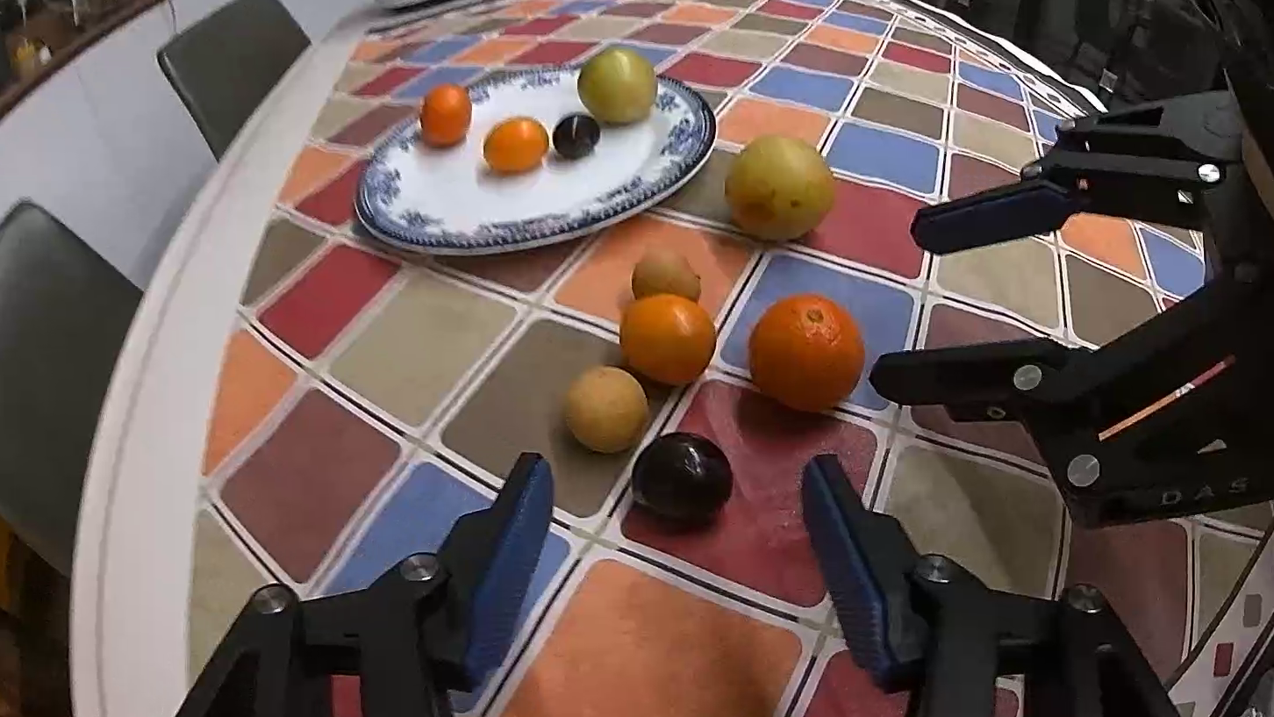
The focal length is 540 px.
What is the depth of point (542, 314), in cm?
22.1
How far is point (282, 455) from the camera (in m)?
0.17
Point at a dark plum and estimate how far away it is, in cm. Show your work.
Location: (681, 483)
Edges: (639, 454), (724, 505)
Size in the image = √((724 − 639)² + (505 − 454)²) = 99 px
Physical size ≈ 2.9 cm
Depth = focal length × physical size / size in the image = 540 × 2.9 / 99 = 15.8 cm
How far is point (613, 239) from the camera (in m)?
0.25
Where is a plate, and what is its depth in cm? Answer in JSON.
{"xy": [472, 237], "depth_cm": 23.7}
